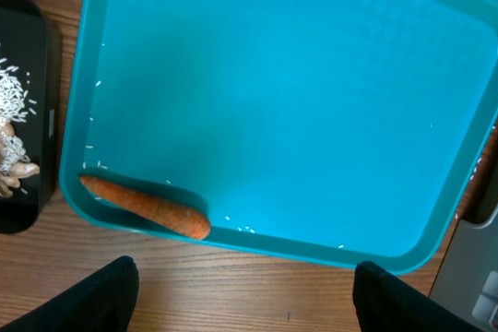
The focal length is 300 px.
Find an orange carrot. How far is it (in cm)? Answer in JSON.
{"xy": [177, 217], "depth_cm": 27.6}
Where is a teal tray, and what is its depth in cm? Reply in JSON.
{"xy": [294, 113], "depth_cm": 29.6}
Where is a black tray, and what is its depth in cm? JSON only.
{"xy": [13, 23], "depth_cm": 23.9}
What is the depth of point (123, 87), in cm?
26.4
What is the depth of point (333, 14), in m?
0.278
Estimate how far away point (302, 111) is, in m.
0.297
